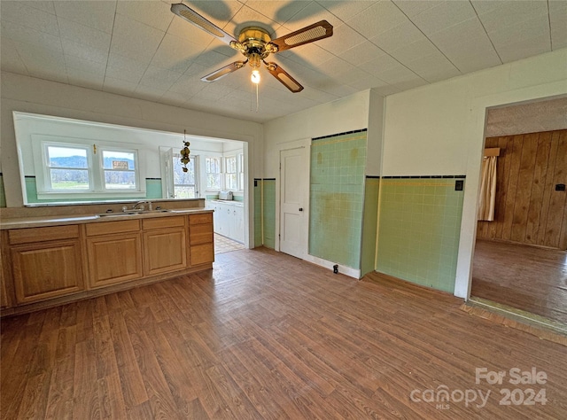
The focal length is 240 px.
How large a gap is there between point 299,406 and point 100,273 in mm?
2568

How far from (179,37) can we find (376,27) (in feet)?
5.09

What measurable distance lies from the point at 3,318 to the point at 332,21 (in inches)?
154

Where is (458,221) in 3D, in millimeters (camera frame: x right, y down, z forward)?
(1993, 126, 2686)

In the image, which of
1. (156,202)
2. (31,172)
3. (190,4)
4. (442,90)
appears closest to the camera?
(190,4)

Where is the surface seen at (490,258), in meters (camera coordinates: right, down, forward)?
(3.64, 0.85, 4.15)

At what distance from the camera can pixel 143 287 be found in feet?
9.79

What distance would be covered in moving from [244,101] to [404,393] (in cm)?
359

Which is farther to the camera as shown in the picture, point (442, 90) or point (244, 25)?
point (442, 90)

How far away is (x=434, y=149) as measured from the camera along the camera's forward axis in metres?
2.84

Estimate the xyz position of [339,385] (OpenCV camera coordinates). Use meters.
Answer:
(0.37, 1.16, 1.55)

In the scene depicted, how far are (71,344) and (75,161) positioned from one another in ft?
14.1

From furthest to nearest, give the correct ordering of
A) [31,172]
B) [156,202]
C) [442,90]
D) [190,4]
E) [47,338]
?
[31,172]
[156,202]
[442,90]
[47,338]
[190,4]

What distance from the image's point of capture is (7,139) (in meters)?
2.60

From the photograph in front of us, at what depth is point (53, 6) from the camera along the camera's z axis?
1581 millimetres

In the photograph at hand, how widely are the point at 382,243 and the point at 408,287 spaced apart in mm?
679

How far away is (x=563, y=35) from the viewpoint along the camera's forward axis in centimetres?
184

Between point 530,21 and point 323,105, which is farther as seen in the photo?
point 323,105

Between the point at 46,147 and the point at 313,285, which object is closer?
the point at 313,285

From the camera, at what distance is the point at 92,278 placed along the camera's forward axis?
265cm

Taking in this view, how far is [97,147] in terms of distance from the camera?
492cm

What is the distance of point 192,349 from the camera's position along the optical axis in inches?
74.0

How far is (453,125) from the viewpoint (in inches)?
106
